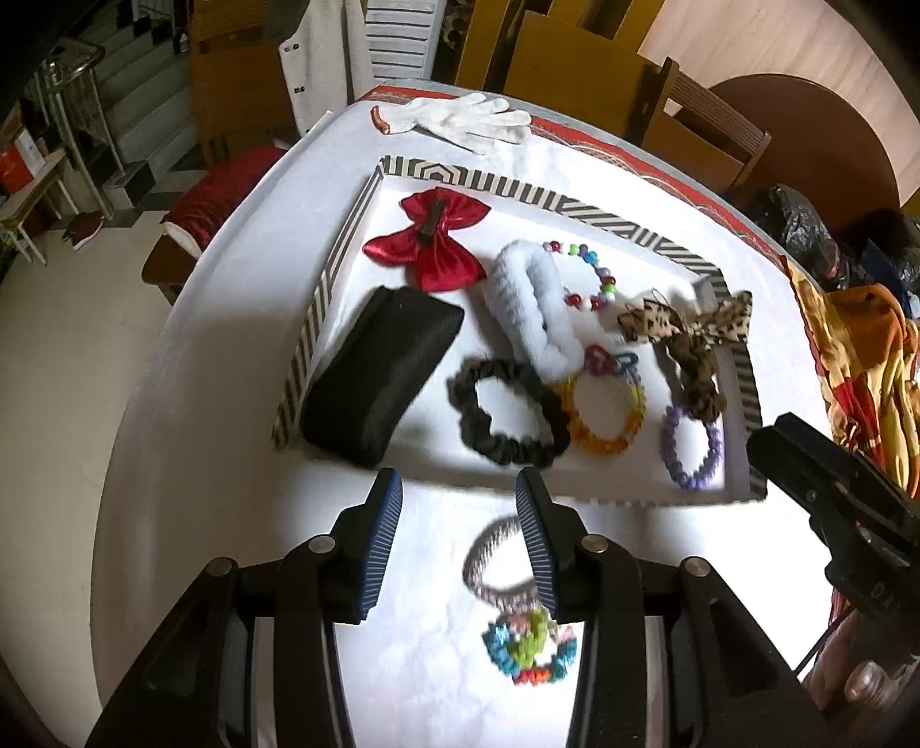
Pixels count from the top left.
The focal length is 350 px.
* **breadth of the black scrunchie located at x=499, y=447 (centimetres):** 6
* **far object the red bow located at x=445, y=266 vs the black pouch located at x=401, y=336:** red bow
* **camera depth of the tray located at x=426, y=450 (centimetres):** 19
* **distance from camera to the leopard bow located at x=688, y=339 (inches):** 9
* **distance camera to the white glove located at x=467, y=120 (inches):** 13
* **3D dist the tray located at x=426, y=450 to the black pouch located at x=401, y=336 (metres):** 0.06
